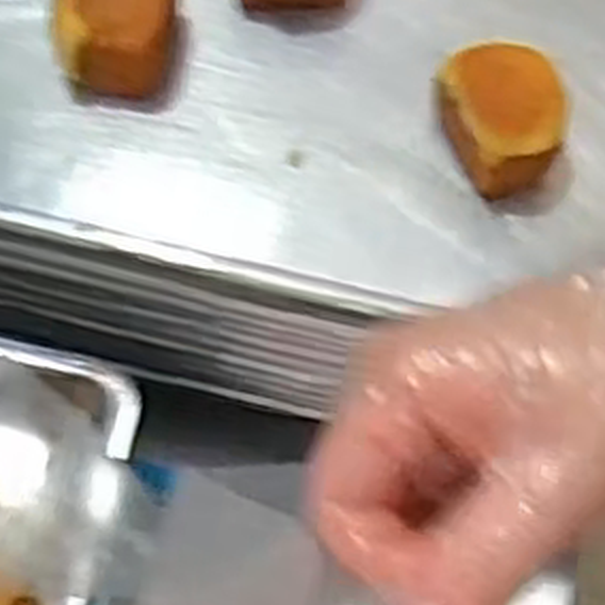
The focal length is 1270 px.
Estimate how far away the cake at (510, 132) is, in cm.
55.8
